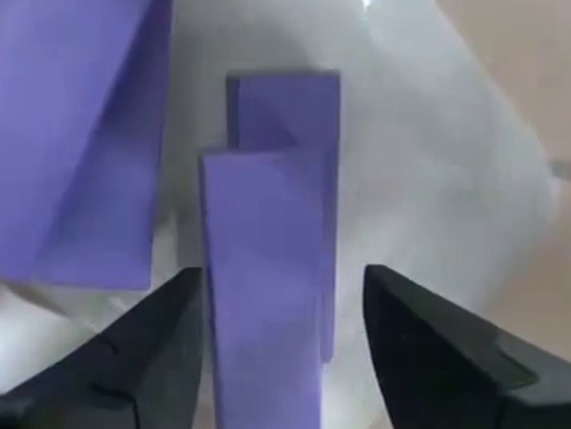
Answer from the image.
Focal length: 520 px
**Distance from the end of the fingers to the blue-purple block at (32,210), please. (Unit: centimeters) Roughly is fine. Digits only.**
5

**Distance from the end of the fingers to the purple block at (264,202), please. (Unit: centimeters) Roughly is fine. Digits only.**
2

